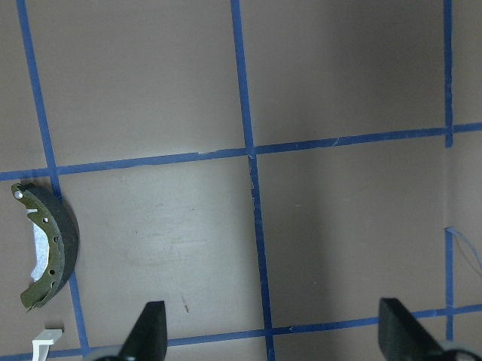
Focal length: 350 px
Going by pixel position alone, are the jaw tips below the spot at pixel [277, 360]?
no
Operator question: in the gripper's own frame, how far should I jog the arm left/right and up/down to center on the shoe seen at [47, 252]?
left by 252 mm / down by 58 mm
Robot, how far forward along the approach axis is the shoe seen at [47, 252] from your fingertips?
258 mm
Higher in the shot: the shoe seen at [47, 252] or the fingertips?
the shoe seen at [47, 252]
